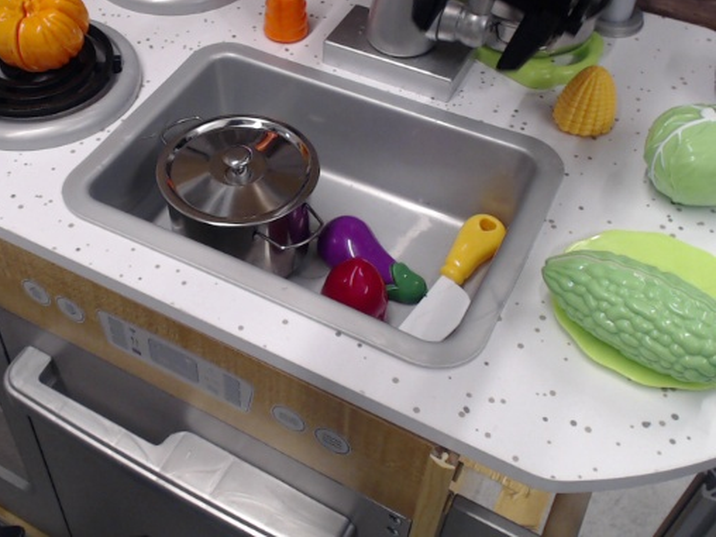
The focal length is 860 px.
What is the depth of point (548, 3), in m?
0.458
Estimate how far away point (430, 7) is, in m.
0.491
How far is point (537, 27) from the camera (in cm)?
46.3
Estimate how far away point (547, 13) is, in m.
0.455
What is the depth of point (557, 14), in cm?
45.5
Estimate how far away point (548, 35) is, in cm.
46.4
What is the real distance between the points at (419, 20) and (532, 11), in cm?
6.7
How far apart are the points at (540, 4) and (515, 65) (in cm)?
4.1
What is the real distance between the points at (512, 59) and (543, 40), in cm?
2.6
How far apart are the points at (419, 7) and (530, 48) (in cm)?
6.7
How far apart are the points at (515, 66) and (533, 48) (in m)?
0.020
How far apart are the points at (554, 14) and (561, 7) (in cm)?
0.7
